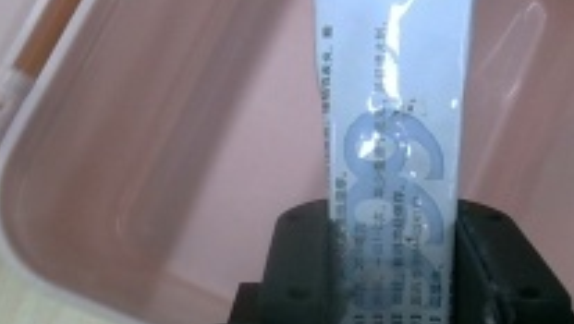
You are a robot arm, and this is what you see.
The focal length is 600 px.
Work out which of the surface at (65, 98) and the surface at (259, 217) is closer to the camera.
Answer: The surface at (65, 98).
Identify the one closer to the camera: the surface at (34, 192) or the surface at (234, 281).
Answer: The surface at (34, 192).
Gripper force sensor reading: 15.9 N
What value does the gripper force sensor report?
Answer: 15.9 N
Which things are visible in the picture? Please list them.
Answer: Black gripper jaws, a light blue printed tube or packet, a pink container
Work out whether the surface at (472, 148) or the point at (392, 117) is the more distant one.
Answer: The surface at (472, 148).
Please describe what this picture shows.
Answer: A black gripper holds a light blue printed tube or packet above a pink plastic container with a pale rim.
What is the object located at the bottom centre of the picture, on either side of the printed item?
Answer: A black gripper
